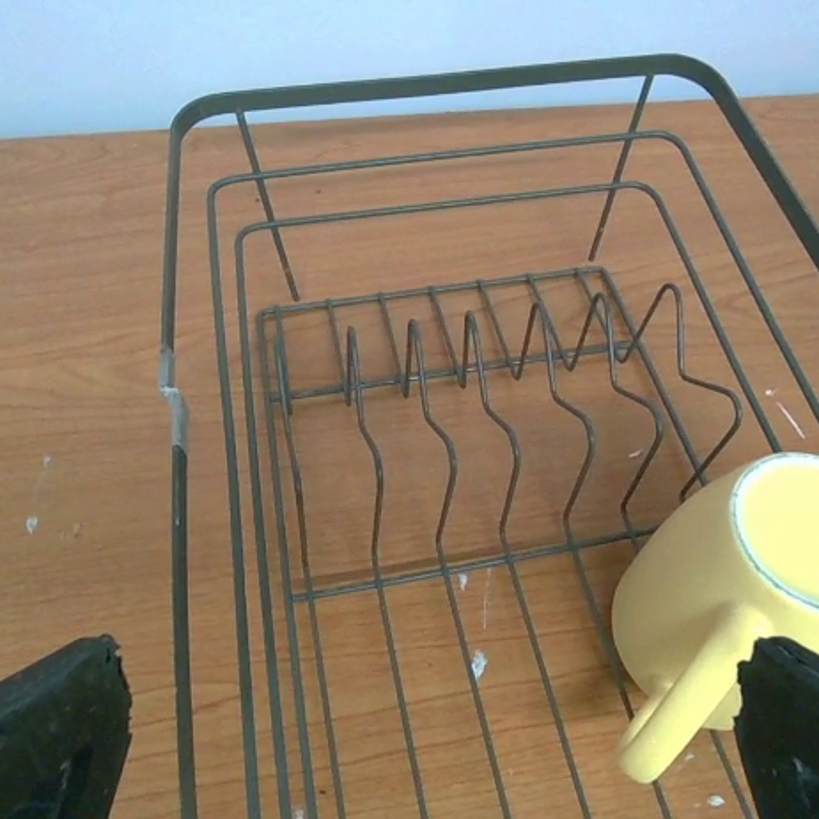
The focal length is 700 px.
Operator: Which direction, right or left, gets the dish rack at (454,451) over to the yellow mug at (793,548)?
A. left B. right
Robot: B. right
Operator: Camera-relative depth: does the dish rack at (454,451) move closer or farther to get to the yellow mug at (793,548)?
A. closer B. farther
Robot: A. closer
